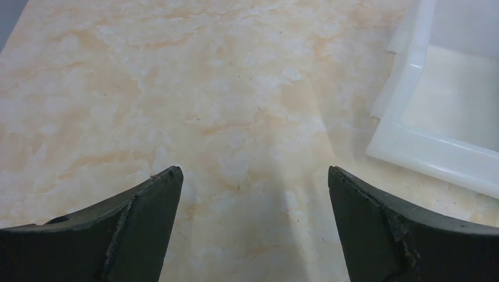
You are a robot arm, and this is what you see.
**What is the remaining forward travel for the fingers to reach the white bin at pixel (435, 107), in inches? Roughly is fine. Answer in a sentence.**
To be level with the white bin at pixel (435, 107), the gripper must still advance 4 inches.

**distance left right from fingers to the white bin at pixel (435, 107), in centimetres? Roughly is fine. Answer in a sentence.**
Compared with the fingertips, the white bin at pixel (435, 107) sits off to the side by 17 centimetres to the right.

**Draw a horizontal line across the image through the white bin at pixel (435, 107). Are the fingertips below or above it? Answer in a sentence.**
In the image, the fingertips are below the white bin at pixel (435, 107).

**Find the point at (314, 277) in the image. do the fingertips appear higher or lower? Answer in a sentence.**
The fingertips are higher in the image.

